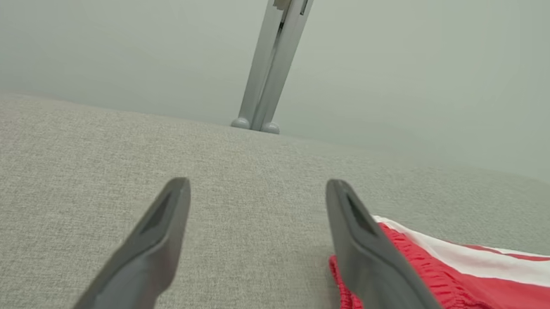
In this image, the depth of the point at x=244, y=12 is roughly 62.3 cm.
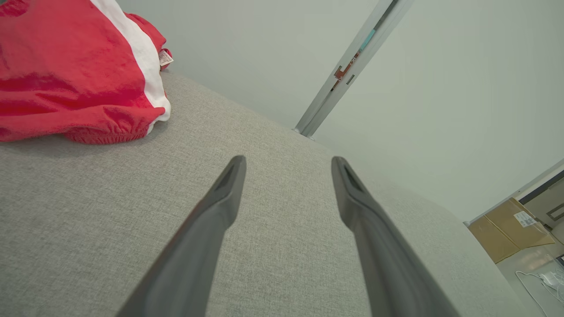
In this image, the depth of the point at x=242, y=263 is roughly 20.3 cm.
